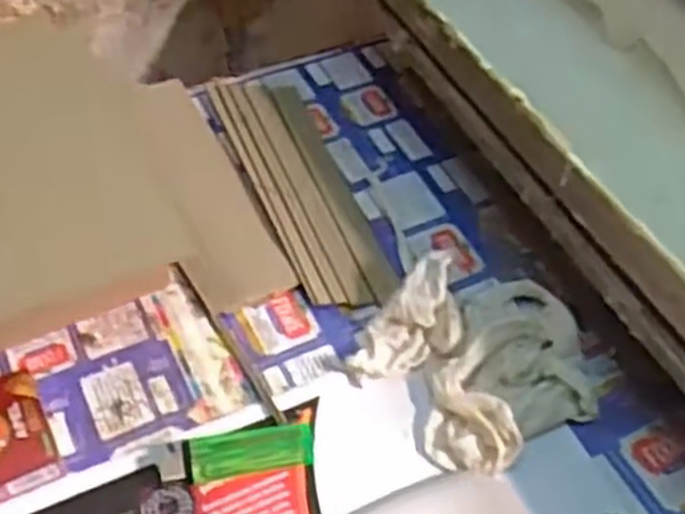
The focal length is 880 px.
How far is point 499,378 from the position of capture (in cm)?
50.3

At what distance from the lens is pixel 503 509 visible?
46.2 centimetres

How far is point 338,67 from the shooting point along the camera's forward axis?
685 mm

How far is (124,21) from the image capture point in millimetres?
731

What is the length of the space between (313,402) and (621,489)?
17.4 cm

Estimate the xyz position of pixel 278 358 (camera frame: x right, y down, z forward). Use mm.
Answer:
(-37, 60, 517)

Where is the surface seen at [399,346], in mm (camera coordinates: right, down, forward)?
(34, 53, 518)

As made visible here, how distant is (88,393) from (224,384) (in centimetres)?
7.6

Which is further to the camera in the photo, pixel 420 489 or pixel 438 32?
pixel 438 32

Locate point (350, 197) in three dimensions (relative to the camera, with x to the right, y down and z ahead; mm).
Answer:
(5, -40, 598)

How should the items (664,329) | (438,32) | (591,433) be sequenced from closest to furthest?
(664,329) < (591,433) < (438,32)

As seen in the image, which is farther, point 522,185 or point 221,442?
point 522,185

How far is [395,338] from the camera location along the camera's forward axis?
521 mm

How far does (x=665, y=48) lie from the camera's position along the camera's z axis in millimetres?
517

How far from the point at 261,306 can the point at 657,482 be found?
0.246 meters

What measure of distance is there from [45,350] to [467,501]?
0.254 m

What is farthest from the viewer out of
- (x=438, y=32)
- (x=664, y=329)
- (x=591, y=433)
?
(x=438, y=32)

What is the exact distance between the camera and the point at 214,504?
1.510 ft

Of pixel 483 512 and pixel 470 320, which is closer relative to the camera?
pixel 483 512

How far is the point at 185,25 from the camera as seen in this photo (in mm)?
766

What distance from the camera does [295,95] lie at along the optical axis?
0.661 m

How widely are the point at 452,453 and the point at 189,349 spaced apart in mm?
164
